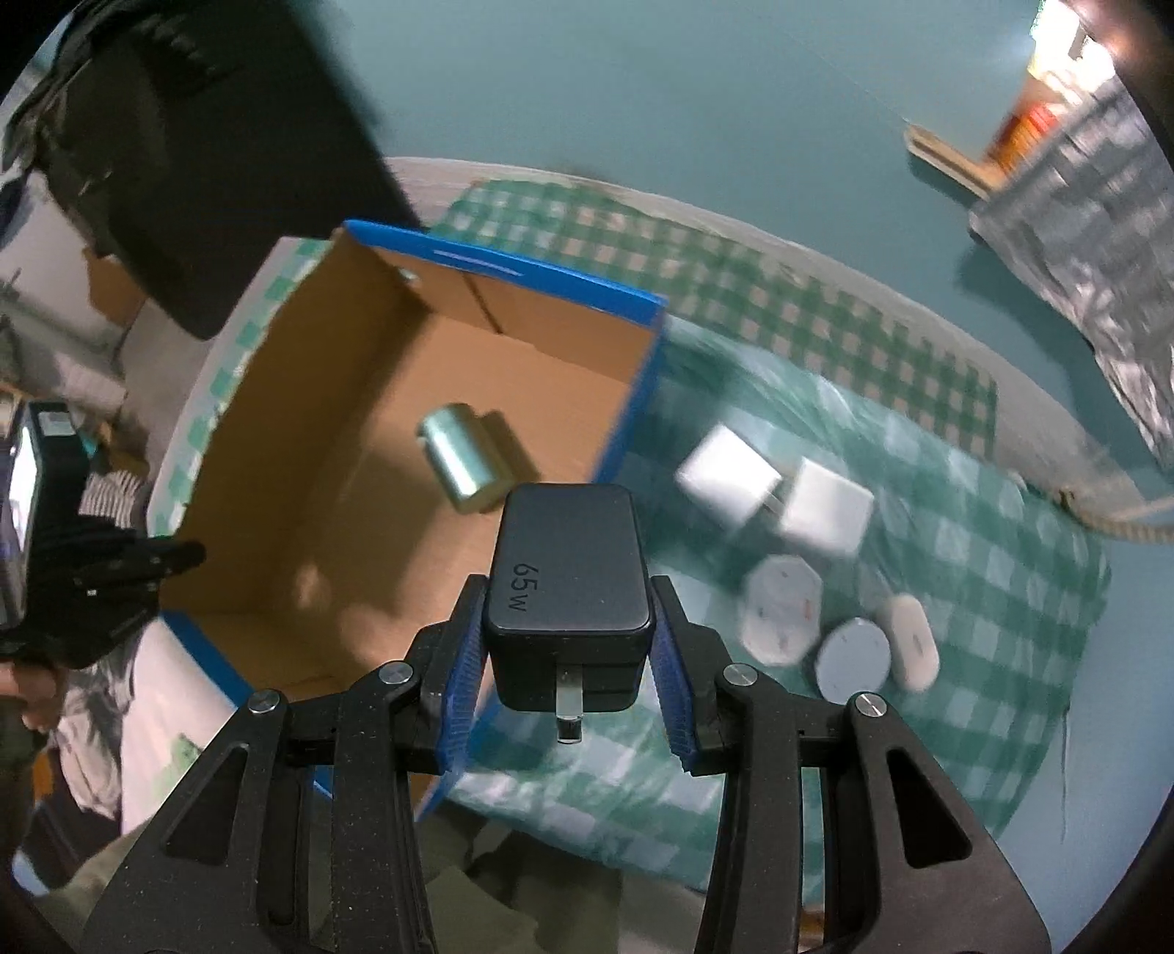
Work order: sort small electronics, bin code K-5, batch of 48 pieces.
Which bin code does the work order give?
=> Bin code K-5
Which object has the greater depth, the black charger at (x=567, y=573) or the box at (x=294, y=454)?
=> box
For a two-finger grasp, how wide is the black charger at (x=567, y=573)? (Unit: cm) A rough figure will do. Leave out the unit.
=> 4
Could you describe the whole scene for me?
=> A two-fingered gripper holds a small black block over a table covered with a green and white checked cloth. An open cardboard box with blue edges sits on the left with a shiny metallic cylinder inside, and several pale objects lie on the cloth to the right. Behind the table is a blue-green wall, with a crumpled silvery sheet at the upper right.
Quick one: depth of the grey round disc at (x=855, y=661)? (Unit: cm) A rough figure will do. Leave out the unit.
=> 22
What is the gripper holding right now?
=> It is holding a black power adapter with a metal prong.
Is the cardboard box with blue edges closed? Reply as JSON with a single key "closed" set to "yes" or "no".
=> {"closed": "no"}
